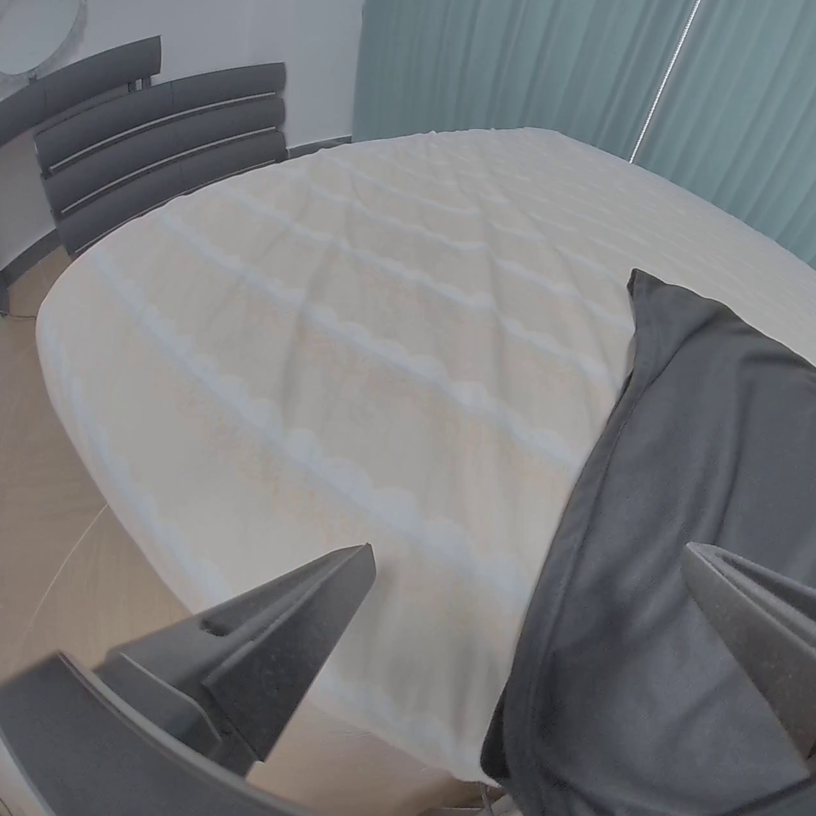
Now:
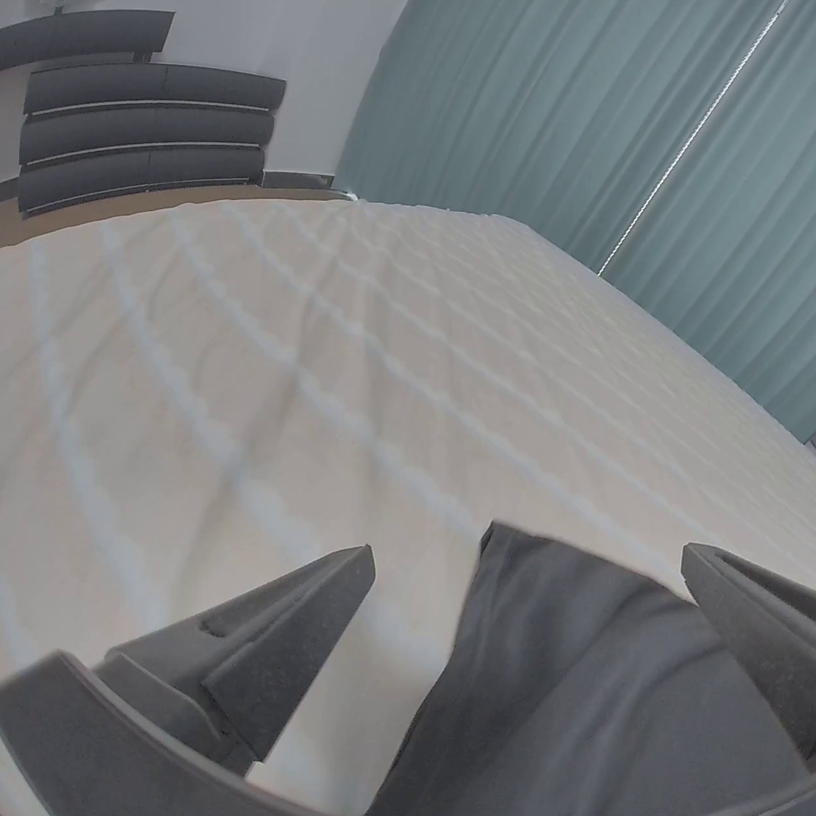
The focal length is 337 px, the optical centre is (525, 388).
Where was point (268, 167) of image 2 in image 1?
[290, 144]
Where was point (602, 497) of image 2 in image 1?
[685, 280]
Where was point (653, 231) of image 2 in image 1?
[672, 116]
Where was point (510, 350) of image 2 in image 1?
[595, 209]
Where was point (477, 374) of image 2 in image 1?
[583, 220]
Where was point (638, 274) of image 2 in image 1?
[665, 159]
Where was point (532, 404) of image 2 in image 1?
[623, 235]
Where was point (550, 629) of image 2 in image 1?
[680, 317]
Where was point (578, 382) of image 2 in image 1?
[646, 227]
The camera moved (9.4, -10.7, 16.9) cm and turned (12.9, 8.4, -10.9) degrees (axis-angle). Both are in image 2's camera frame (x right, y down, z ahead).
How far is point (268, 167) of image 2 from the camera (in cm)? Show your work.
Match in image 1: (290, 144)
Lens distortion: too large to triangulate
Depth ≈ 134.9 cm
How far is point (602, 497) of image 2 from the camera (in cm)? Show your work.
Match in image 1: (685, 280)
Lens distortion: too large to triangulate
Depth ≈ 28.8 cm
